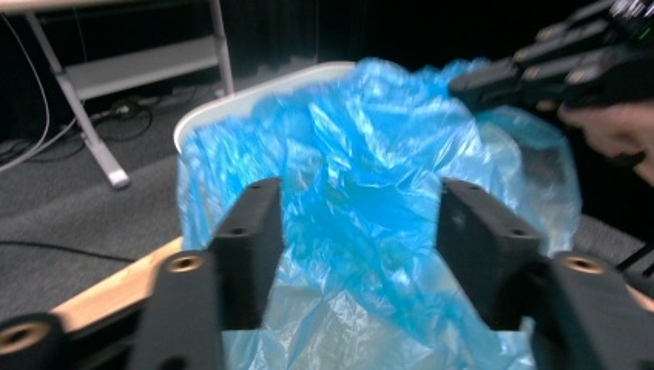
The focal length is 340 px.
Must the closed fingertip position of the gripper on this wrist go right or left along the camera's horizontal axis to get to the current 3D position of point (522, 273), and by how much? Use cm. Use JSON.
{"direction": "right", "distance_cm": 3.2}

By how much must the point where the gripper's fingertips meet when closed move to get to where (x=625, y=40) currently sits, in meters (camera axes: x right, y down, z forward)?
(0.163, -0.092, 0.080)

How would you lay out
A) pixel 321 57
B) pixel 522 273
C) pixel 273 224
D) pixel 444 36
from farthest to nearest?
pixel 321 57
pixel 444 36
pixel 273 224
pixel 522 273

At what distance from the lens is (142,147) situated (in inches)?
64.46

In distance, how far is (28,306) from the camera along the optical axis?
1.03 metres

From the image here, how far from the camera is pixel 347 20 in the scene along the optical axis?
4.457ft

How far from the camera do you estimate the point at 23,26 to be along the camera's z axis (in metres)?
1.35

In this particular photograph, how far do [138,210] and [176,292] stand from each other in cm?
148.2

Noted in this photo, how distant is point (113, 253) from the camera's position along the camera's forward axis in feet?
3.89

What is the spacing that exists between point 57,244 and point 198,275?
149.5 centimetres

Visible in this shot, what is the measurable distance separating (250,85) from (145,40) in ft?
2.12

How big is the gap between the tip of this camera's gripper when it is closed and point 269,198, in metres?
0.03

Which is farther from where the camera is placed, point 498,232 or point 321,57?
point 321,57

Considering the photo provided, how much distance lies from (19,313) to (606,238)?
2.26m

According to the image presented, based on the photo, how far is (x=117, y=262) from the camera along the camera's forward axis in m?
1.16

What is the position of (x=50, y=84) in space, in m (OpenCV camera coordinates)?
(-1.257, -0.462, 1.503)

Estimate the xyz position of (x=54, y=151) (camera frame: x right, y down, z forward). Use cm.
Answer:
(-129.3, -16.2, 157.1)

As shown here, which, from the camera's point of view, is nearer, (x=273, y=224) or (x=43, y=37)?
(x=273, y=224)

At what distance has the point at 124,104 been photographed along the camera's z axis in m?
1.85

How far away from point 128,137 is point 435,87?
1.82m

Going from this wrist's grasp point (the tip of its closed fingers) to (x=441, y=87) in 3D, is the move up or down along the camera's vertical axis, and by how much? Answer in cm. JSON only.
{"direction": "up", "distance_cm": 7.6}

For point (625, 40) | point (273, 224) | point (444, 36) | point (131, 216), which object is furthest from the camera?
point (131, 216)

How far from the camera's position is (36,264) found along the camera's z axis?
1138 mm

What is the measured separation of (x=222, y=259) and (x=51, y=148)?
200.4 cm

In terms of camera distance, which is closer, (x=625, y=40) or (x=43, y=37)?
(x=625, y=40)

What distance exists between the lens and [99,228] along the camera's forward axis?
4.144 feet

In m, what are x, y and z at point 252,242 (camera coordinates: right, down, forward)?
(-0.017, 0.012, 0.073)
